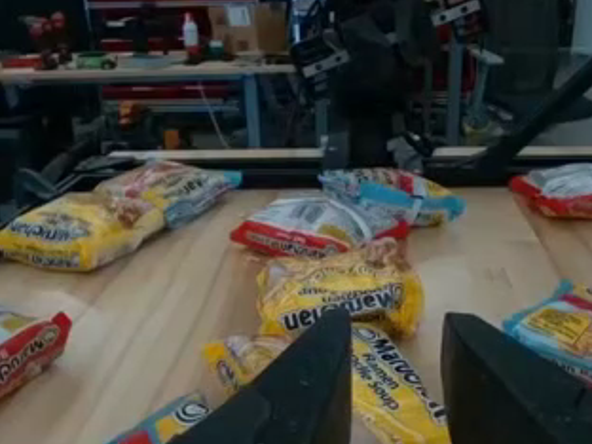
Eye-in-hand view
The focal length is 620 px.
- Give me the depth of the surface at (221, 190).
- 72.9 centimetres
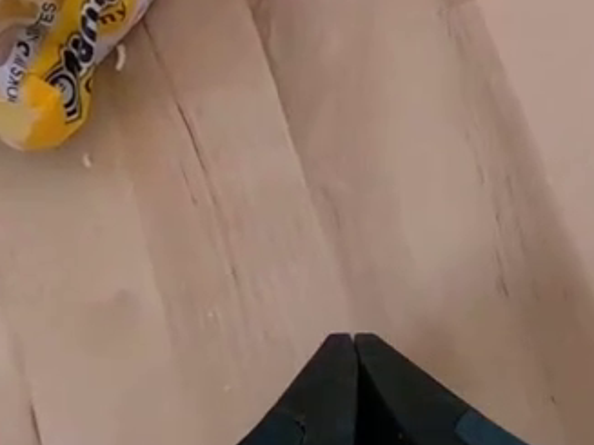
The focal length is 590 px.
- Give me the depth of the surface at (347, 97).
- 14.7 centimetres
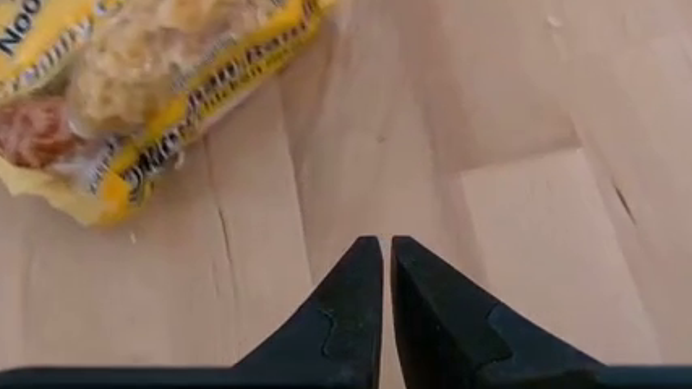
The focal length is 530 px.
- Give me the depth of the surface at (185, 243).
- 17.4 centimetres
